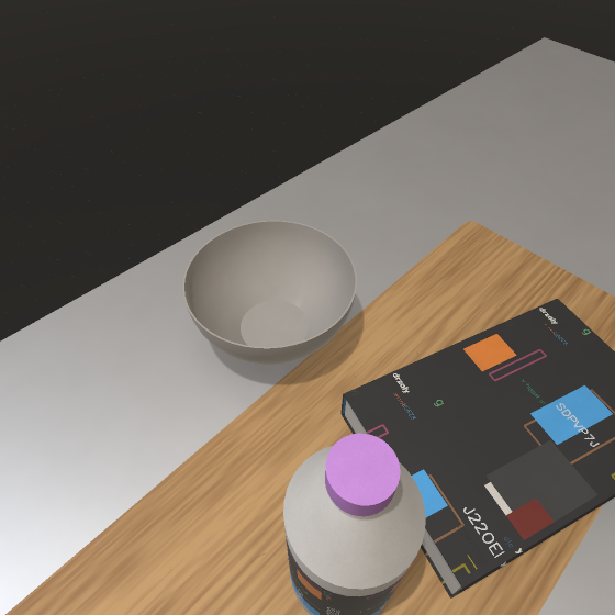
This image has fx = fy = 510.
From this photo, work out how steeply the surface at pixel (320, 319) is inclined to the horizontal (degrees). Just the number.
42

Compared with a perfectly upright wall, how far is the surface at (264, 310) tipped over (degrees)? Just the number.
90

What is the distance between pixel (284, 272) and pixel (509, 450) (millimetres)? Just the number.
242

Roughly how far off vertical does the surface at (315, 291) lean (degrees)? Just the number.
44

